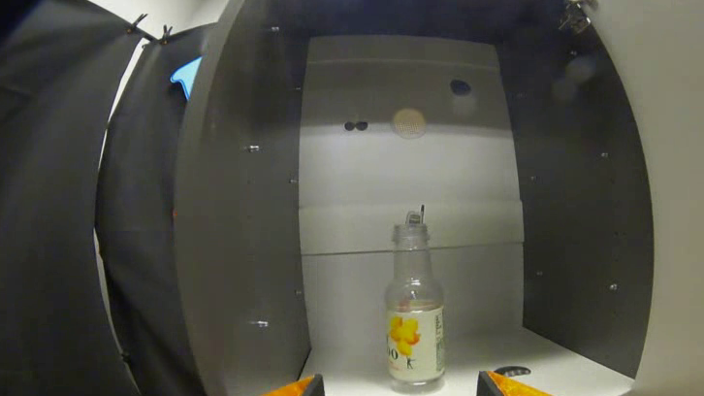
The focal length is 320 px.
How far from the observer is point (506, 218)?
442 mm

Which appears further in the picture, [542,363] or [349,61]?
[349,61]

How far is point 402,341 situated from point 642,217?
0.270m

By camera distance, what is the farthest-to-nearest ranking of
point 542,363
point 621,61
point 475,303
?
point 475,303 > point 542,363 > point 621,61

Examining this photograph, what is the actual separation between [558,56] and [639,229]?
27.4 centimetres

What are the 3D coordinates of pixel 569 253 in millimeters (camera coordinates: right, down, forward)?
(268, 71, 309)

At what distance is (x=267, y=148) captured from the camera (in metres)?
0.317

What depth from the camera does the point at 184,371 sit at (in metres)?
0.596

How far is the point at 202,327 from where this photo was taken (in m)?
0.148

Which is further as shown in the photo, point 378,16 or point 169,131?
point 169,131

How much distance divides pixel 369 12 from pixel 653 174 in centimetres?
47.8

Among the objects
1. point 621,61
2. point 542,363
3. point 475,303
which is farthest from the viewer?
point 475,303

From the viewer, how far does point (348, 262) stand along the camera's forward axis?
1.457 feet

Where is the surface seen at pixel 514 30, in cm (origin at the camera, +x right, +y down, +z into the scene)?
(25.5, -34.5, 41.1)

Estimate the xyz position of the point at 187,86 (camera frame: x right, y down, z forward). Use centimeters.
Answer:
(-49.7, -38.6, 77.6)

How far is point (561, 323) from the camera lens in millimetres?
307

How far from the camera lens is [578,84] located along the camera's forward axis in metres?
0.274

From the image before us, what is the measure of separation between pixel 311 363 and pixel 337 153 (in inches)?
13.67

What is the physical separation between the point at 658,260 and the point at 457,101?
420mm

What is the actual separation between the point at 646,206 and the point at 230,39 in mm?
380

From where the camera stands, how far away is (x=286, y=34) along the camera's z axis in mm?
365

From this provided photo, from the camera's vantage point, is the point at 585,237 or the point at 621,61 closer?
the point at 621,61

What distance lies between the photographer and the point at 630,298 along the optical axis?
0.190 metres
